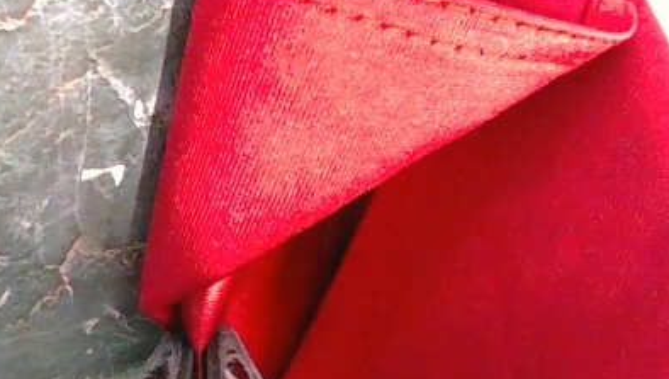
The real-world distance between the spot at pixel column 493, row 221 and the spot at pixel column 41, row 218 is approximately 77 millimeters.
The distance from the spot at pixel column 481, row 130 to the spot at pixel column 97, row 254 is 72 millimeters.
The distance between the lens and the spot at pixel column 97, row 254 is 114 millimeters.
The range from the camera to the spot at pixel column 493, row 221 is 134 millimeters.
The photo places the spot at pixel column 134, row 70 at a depth of 106 millimeters.
The spot at pixel column 595, row 126 appears at a camera distance of 128 millimeters.
The depth of the spot at pixel column 593, row 186 is 126 millimeters.
